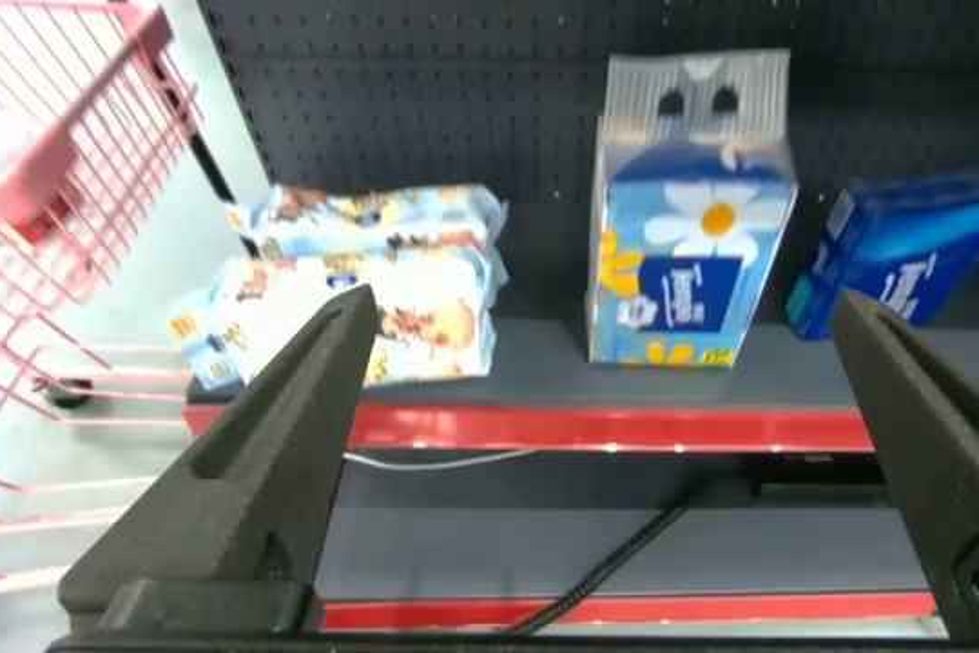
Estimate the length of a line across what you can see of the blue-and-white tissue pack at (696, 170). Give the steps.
Actual size ≈ 26.0 cm
Endpoints: (684, 366), (704, 55)
Size in pixels = √((704 - 684)² + (366 - 55)²) = 312 px
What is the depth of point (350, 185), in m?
0.701
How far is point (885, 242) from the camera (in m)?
0.491
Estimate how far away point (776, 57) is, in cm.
41.5
